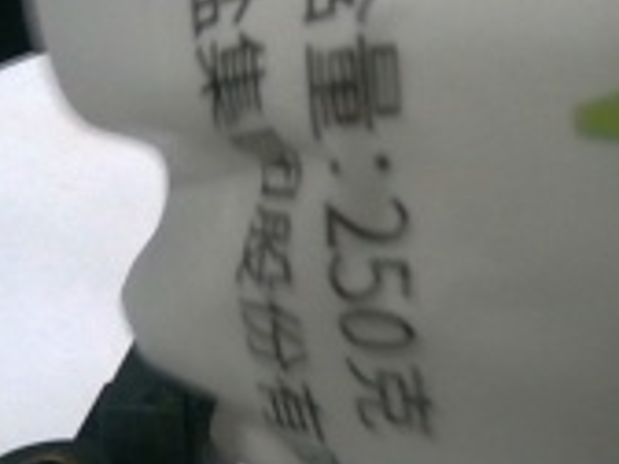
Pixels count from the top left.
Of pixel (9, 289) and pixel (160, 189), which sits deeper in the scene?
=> pixel (160, 189)
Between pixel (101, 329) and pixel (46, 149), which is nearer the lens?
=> pixel (101, 329)
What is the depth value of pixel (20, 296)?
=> 24.5 cm
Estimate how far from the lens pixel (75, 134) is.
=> 33.8 cm
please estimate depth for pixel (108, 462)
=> 8.0 cm
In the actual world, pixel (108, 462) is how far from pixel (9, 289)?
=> 18.4 cm
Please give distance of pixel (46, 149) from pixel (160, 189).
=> 5.8 cm
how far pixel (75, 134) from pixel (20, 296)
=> 11.1 cm
